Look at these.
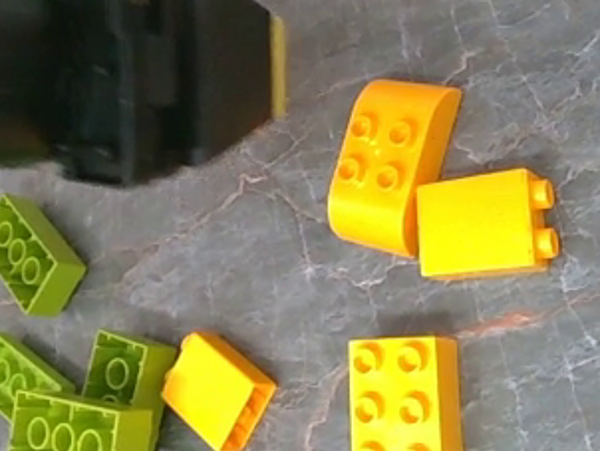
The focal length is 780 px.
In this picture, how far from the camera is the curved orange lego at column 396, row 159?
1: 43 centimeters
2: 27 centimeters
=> 2
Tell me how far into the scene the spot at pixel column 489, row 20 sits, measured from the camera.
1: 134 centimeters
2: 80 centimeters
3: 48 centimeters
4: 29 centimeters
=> 4
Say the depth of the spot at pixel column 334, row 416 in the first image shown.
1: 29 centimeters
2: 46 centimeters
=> 1
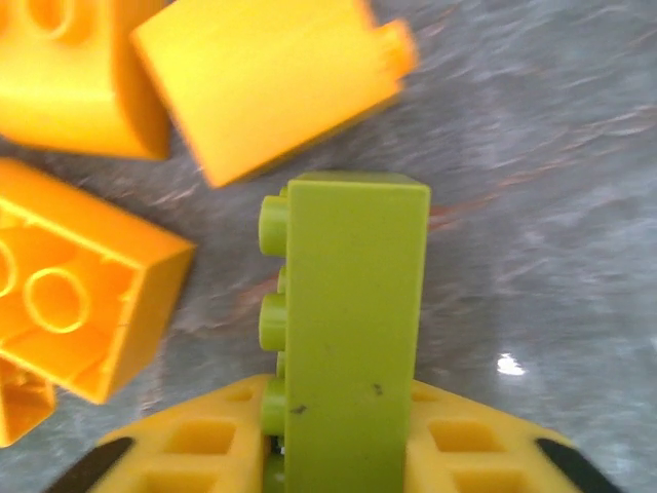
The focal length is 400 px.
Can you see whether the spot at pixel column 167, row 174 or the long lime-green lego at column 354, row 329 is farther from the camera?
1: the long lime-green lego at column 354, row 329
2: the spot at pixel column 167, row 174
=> 2
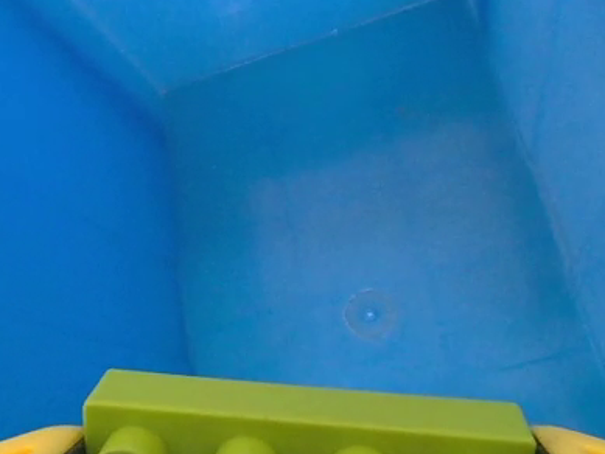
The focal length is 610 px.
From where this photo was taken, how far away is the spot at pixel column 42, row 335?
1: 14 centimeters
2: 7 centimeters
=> 1
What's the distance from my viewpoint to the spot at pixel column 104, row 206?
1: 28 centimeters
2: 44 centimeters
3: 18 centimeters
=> 3
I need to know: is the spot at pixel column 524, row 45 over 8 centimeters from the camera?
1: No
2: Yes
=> 2
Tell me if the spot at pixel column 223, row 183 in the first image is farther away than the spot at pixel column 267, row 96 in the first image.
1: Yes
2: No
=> 1
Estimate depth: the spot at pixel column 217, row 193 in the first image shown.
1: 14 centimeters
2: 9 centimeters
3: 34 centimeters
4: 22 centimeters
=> 3
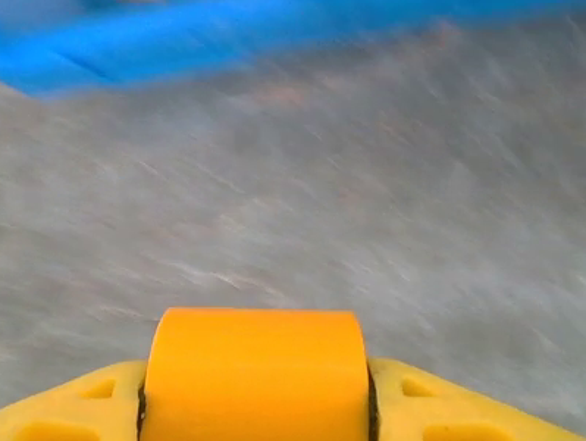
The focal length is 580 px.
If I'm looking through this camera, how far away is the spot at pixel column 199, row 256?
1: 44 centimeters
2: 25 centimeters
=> 2
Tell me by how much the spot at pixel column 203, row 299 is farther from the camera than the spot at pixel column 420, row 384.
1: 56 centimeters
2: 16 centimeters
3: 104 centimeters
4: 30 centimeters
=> 2
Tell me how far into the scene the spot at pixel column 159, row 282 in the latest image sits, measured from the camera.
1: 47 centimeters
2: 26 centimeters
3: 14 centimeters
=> 2
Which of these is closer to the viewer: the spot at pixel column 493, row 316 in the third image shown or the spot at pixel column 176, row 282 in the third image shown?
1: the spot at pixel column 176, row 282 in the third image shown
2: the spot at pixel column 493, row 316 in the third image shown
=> 2
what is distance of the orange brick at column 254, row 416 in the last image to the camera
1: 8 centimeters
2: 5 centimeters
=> 1
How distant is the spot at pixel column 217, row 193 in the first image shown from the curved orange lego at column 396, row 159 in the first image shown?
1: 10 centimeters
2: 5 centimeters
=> 1
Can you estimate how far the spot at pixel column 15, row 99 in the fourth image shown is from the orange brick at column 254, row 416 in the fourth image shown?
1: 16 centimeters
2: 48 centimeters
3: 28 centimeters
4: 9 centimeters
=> 3
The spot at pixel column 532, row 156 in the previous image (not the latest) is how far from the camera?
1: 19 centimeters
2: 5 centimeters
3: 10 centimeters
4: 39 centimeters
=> 1
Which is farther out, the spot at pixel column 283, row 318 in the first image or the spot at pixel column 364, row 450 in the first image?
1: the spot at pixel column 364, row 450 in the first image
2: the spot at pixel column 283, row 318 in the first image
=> 2
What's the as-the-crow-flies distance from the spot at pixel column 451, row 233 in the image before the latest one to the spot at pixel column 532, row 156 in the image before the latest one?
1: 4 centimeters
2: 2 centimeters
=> 1
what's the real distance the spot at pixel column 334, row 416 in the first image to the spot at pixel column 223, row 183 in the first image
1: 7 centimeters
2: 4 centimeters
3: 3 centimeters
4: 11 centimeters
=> 4
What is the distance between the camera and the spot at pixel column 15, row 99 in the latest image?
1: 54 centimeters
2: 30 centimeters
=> 2
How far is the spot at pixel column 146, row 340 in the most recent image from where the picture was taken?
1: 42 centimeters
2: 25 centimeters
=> 2
